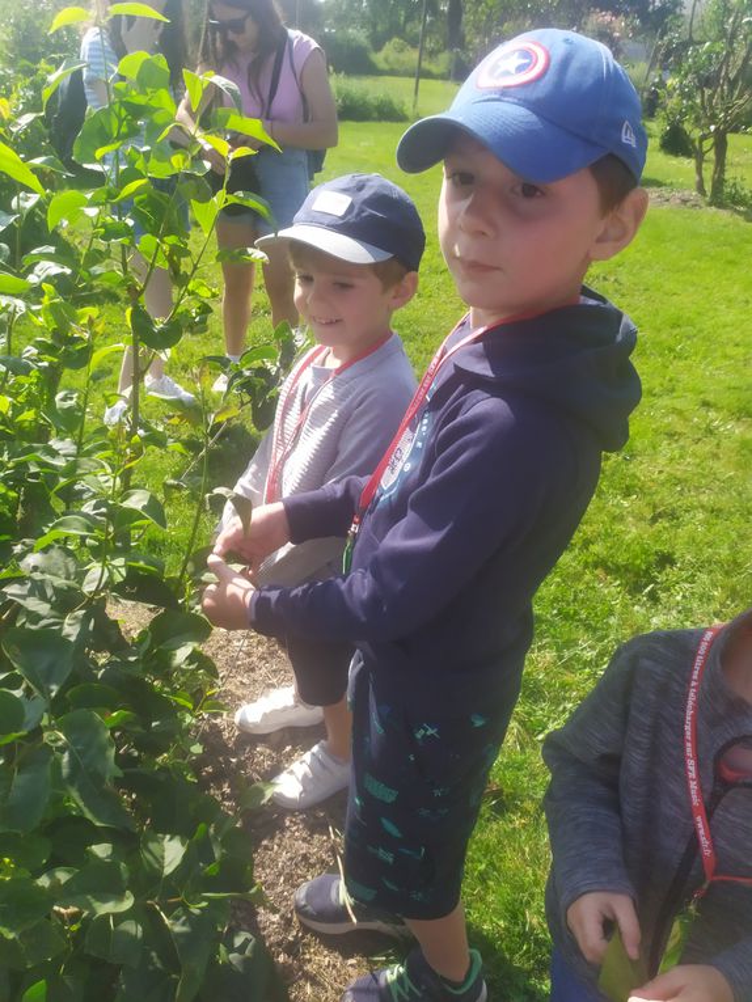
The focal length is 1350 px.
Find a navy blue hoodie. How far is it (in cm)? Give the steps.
Position in the image: (470, 510)
Opposite edges: (364, 663), (608, 305)
Size in the image = √((608 - 364)² + (663 - 305)²) = 433 px
True size ≈ 43.2 cm
Distance from the camera = focal length × true size / size in the image = 1350 × 43.2 / 433 = 134.7 cm
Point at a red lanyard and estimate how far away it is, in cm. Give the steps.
Position in the image: (409, 418)
Opposite edges: (349, 544), (464, 318)
Size in the image = √((464 - 349)² + (544 - 318)²) = 254 px
True size ≈ 27.6 cm
Distance from the camera = focal length × true size / size in the image = 1350 × 27.6 / 254 = 146.7 cm
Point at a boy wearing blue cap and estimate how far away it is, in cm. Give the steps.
Position in the image: (467, 487)
Opposite edges: (355, 998), (571, 36)
Size in the image = √((571 - 355)² + (998 - 36)²) = 986 px
True size ≈ 98.9 cm
Distance from the camera = focal length × true size / size in the image = 1350 × 98.9 / 986 = 135.4 cm
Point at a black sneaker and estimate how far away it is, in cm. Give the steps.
Position in the image: (341, 910)
Opposite edges: (295, 895), (410, 934)
Size in the image = √((410 - 295)² + (934 - 895)²) = 121 px
True size ≈ 16.7 cm
Distance from the camera = focal length × true size / size in the image = 1350 × 16.7 / 121 = 186.3 cm
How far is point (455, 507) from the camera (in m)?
1.312
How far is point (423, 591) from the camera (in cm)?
133.5
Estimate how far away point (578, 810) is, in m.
1.406
